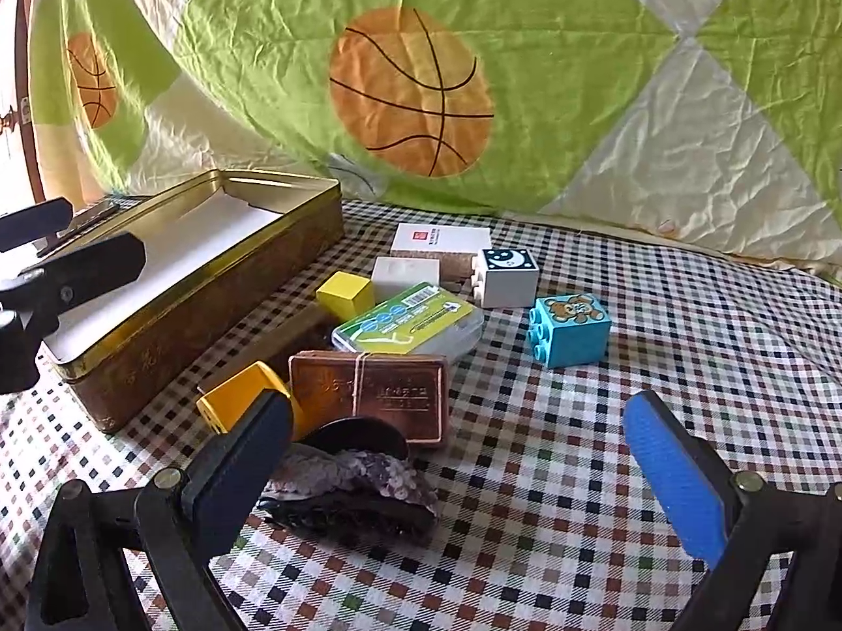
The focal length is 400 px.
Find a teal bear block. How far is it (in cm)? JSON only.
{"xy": [570, 327], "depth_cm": 21.5}
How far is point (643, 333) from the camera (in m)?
0.257
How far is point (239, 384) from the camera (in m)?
0.144
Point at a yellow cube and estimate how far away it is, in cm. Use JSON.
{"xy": [345, 294], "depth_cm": 23.7}
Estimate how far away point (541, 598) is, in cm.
11.5
